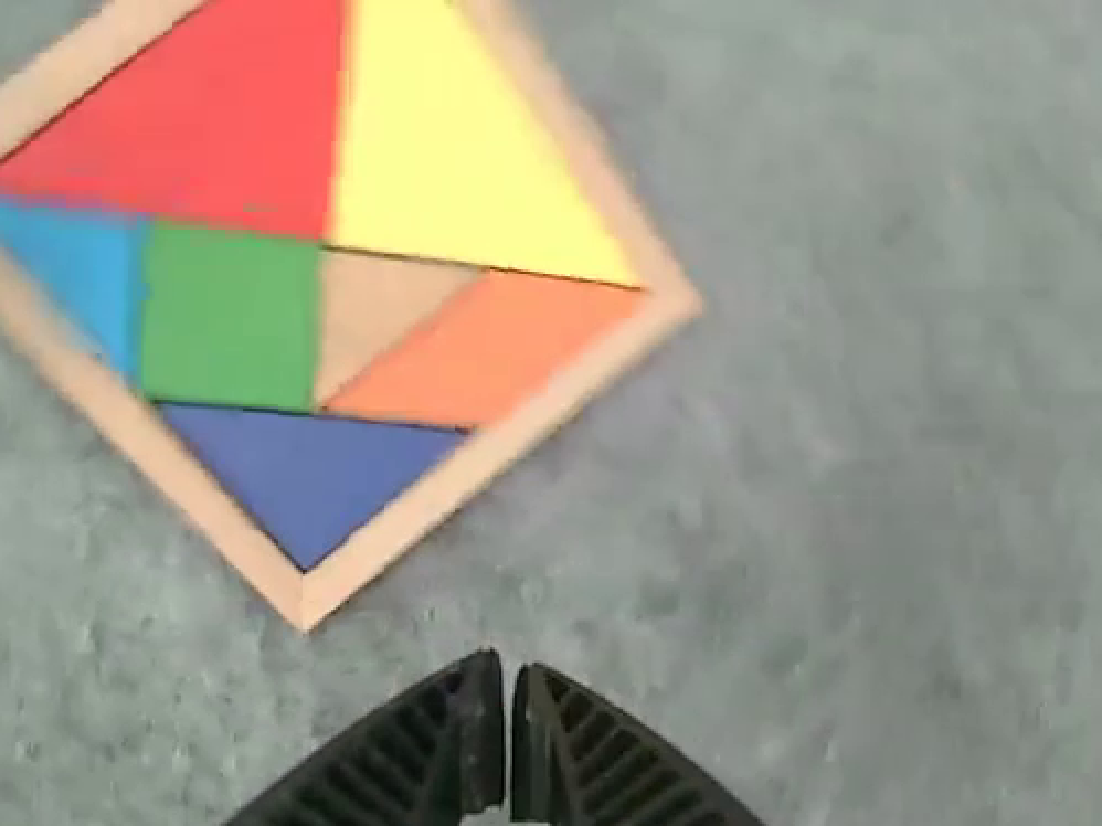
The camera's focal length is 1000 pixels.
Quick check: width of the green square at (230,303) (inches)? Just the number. 1.4
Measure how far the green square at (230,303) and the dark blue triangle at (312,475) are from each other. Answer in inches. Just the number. 1.6
